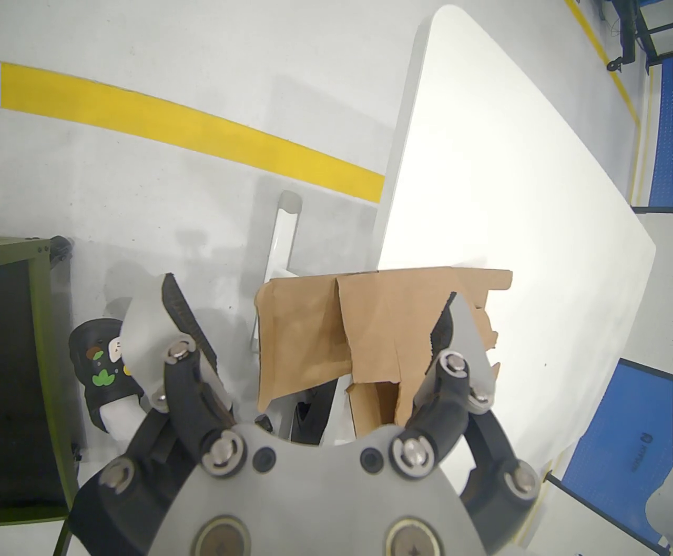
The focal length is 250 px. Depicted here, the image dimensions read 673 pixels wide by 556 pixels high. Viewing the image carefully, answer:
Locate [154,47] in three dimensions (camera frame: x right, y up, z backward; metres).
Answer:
(-0.400, 0.561, -0.551)

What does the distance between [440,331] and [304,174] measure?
29.99 inches

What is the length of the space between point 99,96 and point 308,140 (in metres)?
0.524

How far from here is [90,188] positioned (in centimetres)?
56.0

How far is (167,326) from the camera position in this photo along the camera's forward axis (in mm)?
89

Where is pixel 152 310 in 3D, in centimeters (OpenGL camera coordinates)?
(-6.3, -1.0, -9.2)

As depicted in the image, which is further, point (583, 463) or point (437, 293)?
point (583, 463)

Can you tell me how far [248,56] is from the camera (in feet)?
2.107

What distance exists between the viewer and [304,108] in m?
0.733

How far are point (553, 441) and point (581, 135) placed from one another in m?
1.992

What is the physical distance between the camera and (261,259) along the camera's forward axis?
765 mm

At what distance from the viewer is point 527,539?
2451 mm

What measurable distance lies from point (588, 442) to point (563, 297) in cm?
350.0

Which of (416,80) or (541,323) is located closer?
(416,80)

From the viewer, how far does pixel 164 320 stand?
0.296 ft

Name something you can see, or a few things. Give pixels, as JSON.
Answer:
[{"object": "carton", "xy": [369, 333]}]

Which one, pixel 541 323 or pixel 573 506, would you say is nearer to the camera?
pixel 541 323

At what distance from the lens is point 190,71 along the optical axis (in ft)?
1.947
